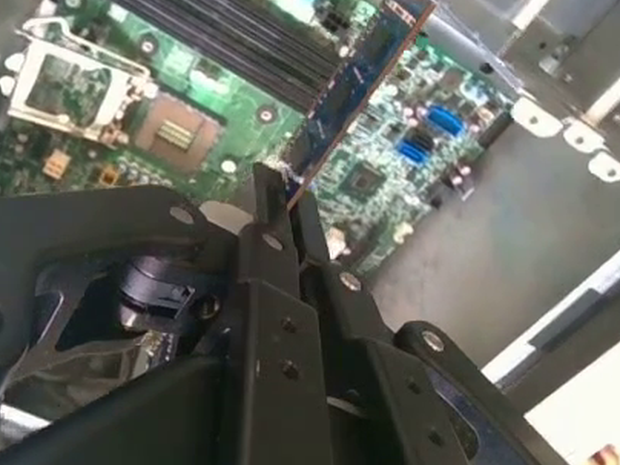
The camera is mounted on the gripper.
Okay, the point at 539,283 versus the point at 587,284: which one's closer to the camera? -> The point at 587,284.
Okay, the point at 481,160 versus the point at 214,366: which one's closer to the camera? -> The point at 214,366.
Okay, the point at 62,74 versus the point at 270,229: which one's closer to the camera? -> The point at 270,229.
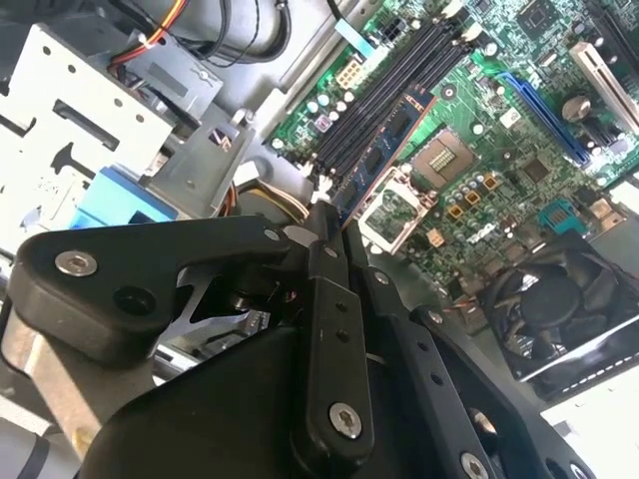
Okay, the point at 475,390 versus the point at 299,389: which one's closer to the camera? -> The point at 299,389.
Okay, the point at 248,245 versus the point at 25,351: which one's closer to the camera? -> The point at 25,351.
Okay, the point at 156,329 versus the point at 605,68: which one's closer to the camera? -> The point at 156,329.
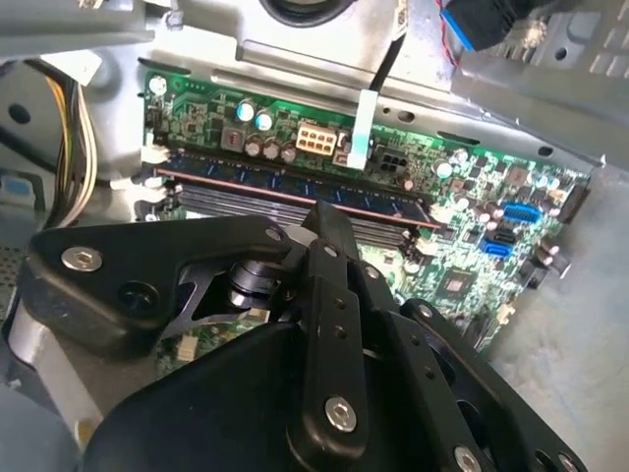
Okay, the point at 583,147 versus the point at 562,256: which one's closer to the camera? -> The point at 583,147.
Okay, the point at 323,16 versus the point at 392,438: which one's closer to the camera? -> The point at 392,438.
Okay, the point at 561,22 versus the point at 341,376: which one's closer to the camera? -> The point at 341,376.
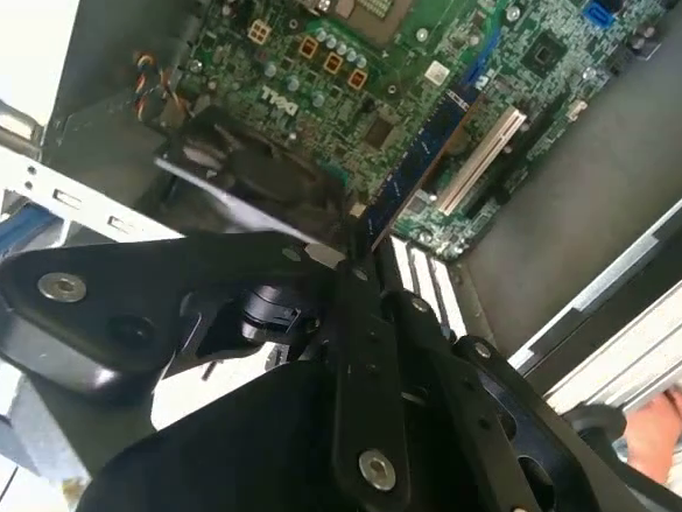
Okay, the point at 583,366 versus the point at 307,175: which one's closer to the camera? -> The point at 583,366.
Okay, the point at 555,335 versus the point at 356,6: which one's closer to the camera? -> The point at 555,335.
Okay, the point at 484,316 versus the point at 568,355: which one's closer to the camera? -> The point at 568,355.
